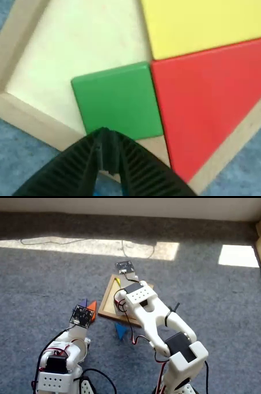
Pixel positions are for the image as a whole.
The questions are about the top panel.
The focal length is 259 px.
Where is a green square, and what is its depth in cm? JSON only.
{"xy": [118, 100], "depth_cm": 11.6}
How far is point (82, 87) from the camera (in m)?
0.116
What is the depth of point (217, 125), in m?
0.116
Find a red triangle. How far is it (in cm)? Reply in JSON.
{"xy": [218, 93], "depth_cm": 11.2}
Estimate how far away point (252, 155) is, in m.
0.130
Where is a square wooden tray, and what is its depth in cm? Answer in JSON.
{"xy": [13, 44], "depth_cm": 11.5}
